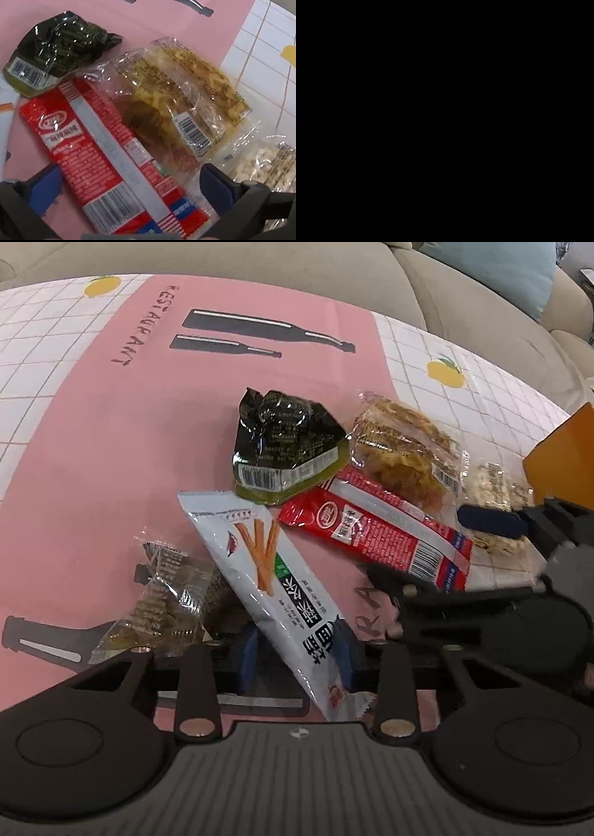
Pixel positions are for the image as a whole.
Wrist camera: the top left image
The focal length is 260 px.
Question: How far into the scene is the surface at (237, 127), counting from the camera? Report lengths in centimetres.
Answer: Somewhere near 17.9 cm.

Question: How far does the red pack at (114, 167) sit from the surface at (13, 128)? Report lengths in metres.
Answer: About 0.078 m apart.

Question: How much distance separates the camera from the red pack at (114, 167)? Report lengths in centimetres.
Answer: Close to 16.1 cm.

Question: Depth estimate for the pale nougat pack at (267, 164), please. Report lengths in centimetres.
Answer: It's about 16.8 cm away.

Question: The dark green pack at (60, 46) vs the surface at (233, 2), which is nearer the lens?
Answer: Going with the dark green pack at (60, 46).

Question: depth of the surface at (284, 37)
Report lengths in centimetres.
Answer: The surface at (284, 37) sits about 29.4 cm away.

